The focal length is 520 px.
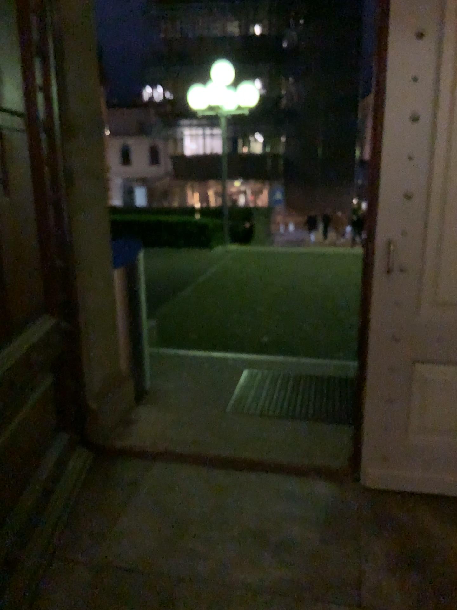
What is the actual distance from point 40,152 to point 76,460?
141 cm

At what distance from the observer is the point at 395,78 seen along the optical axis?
2049 mm

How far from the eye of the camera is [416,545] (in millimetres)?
2100

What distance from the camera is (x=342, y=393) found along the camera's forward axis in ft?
11.3

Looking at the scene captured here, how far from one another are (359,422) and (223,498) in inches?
28.8

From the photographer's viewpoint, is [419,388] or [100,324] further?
[100,324]

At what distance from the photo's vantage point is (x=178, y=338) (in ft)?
15.2

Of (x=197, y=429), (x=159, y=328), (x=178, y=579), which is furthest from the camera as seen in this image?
(x=159, y=328)

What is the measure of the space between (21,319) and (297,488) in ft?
4.85

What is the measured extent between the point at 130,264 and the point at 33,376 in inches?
55.2

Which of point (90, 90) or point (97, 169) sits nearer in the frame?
point (90, 90)

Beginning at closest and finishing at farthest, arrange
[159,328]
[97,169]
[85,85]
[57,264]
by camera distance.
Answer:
[57,264], [85,85], [97,169], [159,328]

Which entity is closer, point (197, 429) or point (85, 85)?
point (85, 85)

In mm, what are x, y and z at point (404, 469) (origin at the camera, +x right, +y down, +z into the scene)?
(834, 805, 2432)

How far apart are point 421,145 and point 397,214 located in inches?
11.3

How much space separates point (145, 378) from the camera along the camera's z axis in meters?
3.66

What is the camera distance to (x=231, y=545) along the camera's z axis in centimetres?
210

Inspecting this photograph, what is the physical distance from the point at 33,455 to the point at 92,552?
18.1 inches

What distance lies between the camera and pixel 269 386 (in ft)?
11.7

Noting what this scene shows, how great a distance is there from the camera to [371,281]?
227cm

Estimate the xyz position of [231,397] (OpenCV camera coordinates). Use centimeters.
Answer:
(2, 66, 342)

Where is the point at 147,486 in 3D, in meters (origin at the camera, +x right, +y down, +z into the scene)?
(-0.39, 0.91, 2.50)

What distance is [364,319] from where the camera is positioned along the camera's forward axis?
2338 mm
